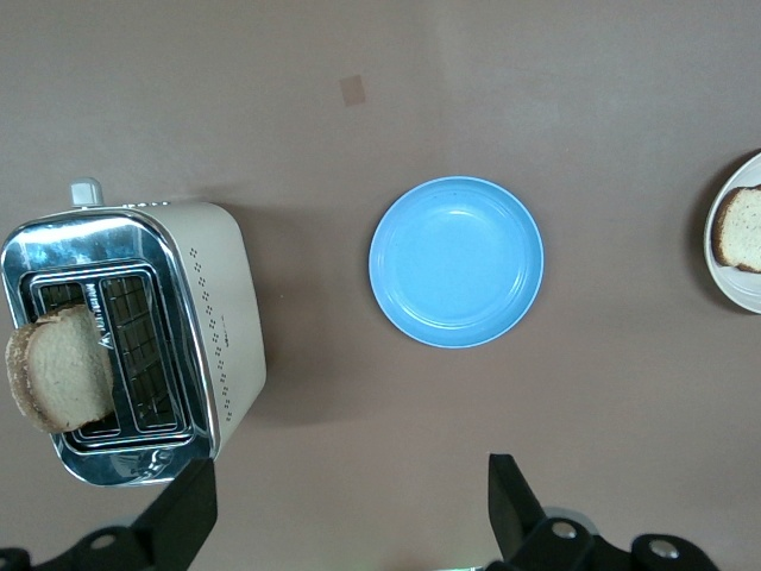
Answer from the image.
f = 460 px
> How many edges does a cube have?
Twelve edges
> What planar move lines the claw up with the toaster located at x=178, y=321, no forward motion (inches)? Roughly is fine.
6 in to the left, then 1 in up
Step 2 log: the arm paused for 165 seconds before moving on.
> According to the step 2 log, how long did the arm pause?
The arm paused for 165 seconds.
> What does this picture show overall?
A robot's gripper is above a plain surface with a toaster holding a slice of bread, an empty blue plate and a white plate with another slice of bread.
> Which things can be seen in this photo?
A toaster, two slices of bread, a blue plate, a white plate and black gripper fingers are in view.
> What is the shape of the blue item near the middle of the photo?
Round
